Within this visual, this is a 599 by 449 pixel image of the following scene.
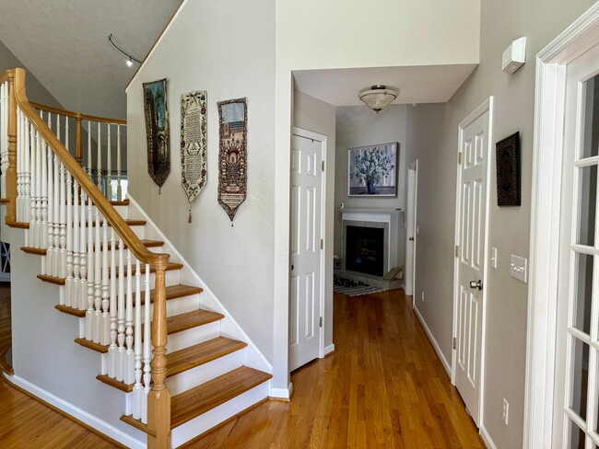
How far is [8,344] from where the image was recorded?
377 cm

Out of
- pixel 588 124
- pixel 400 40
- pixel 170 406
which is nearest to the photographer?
pixel 588 124

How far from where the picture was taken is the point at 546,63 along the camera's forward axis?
147 cm

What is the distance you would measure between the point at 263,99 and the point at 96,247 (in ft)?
5.01

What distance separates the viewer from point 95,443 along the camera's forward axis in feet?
7.18

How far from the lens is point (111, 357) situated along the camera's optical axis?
7.12 feet

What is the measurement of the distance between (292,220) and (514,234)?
5.50 ft

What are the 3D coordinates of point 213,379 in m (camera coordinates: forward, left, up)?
(2.59, 0.61, -1.10)

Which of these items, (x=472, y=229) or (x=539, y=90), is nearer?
(x=539, y=90)

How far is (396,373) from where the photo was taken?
3139 millimetres

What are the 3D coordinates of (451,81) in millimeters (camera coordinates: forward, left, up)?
(2682, -1113, 1052)

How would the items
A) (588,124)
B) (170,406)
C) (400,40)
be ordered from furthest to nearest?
(400,40), (170,406), (588,124)

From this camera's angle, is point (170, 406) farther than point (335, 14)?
No

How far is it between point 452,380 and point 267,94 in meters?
2.66

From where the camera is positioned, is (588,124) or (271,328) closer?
(588,124)

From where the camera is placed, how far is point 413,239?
5840mm

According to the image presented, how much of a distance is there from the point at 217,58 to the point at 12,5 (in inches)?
116

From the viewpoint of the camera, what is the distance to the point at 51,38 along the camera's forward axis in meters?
4.37

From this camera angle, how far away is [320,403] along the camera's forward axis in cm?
265

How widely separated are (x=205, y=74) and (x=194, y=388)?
242 centimetres

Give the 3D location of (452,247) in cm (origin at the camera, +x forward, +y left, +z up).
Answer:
(301, -126, -19)

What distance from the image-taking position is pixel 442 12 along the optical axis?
7.75ft

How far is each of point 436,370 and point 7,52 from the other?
6.18 m
